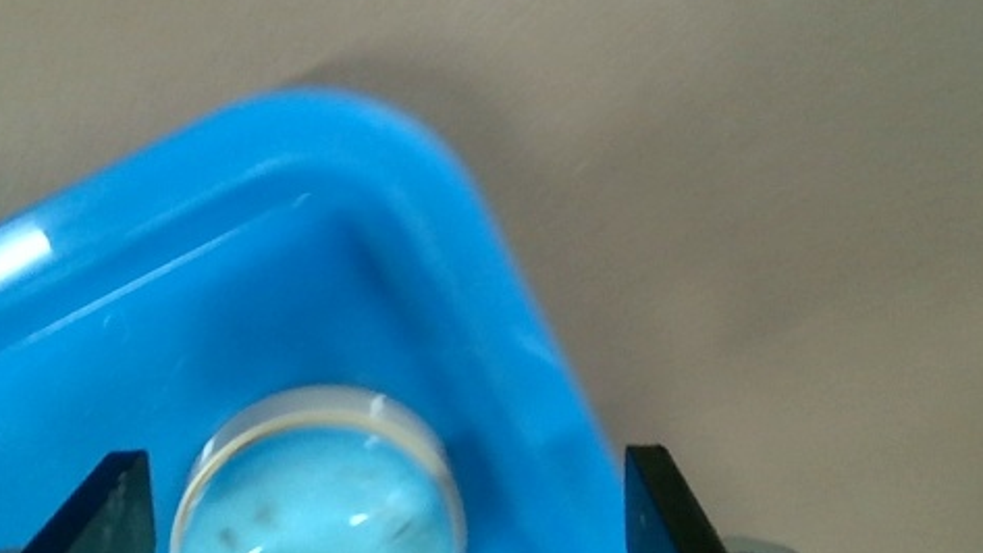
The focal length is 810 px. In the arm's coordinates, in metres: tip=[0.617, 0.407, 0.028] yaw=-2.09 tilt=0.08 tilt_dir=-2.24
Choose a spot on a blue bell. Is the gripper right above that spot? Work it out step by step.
Blue bell: pixel (316, 529)
Going straight down, the gripper lands at: (388, 459)
Gap right in the picture ≈ -0.014 m
Gap up in the picture ≈ -0.008 m
Picture right, in the arm's axes = (cos(yaw), sin(yaw)) = (cos(-2.09), sin(-2.09)) = (-0.496, -0.868)
Picture up, in the arm's axes = (-sin(yaw), cos(yaw)) = (0.868, -0.496)
Move = gap right × picture right + gap up × picture up = -0.014 × (-0.496, -0.868) + (-0.008) × (0.868, -0.496) = (0.000, 0.016) m
Target = tip + move = (0.617, 0.407) + (0.000, 0.016) = (0.617, 0.423) m
Distance to move = √(0.000² + 0.016²) = 0.016 m
Lined up (within 0.02 m)? 0.016 < 0.02, so yes
